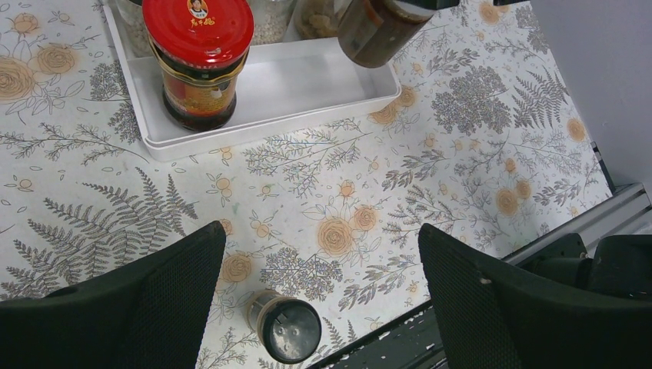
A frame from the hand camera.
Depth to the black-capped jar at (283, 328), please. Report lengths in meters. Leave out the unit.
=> 0.217
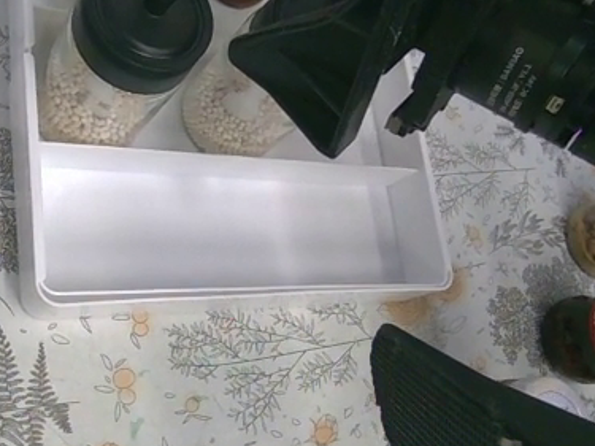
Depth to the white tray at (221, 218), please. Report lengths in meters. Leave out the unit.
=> 0.421
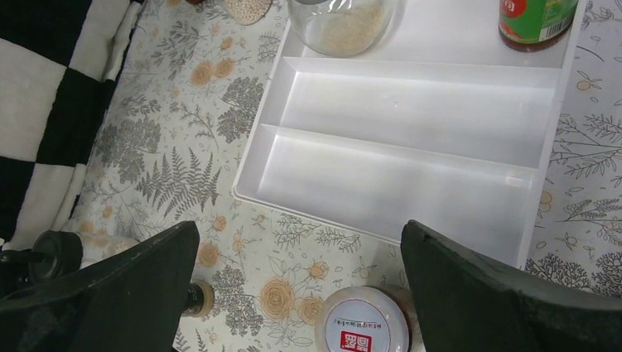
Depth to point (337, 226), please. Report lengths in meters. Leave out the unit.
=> 0.315
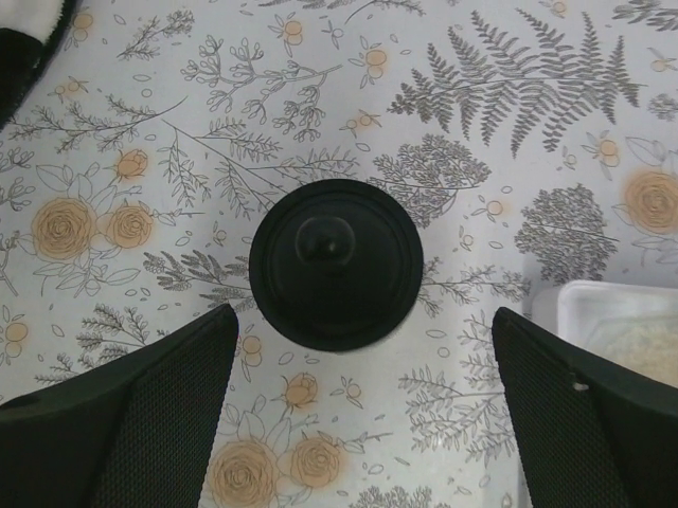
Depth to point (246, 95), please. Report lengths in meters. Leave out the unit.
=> 0.292
